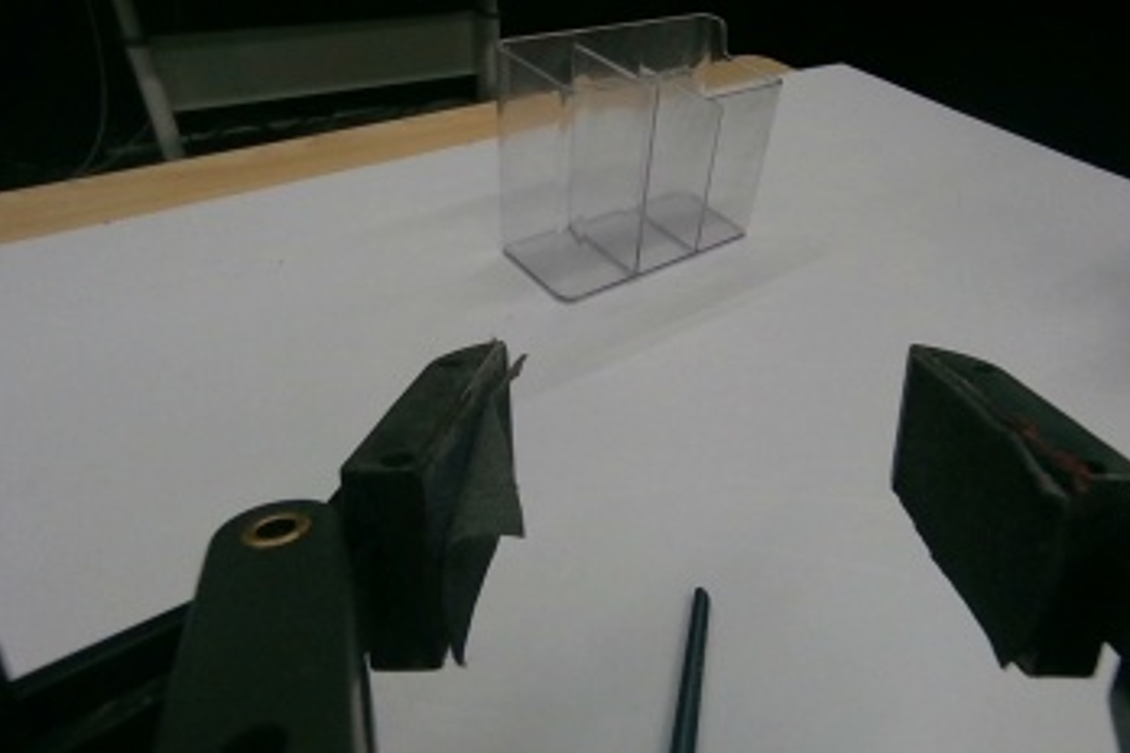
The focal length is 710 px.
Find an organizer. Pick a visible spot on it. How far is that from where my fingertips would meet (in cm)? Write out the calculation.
Where the fingertips would meet: pixel (696, 411), depth ≈ 11.4 cm
Organizer: pixel (634, 111), depth ≈ 29.0 cm
Forward = object depth − fingertip depth = 29.0 − 11.4 = 17.6 cm
Right of the fingertips ≈ -1.1 cm
Down from the fingertips ≈ -11.2 cm
Straight-line distance = √(forward² + right² + down²) = √(17.6² + (-1.1)² + (-11.2)²) = 20.9 cm
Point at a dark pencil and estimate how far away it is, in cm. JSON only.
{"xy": [690, 679], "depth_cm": 20.0}
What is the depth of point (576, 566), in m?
0.228
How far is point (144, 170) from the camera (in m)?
0.426
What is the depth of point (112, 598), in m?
0.203
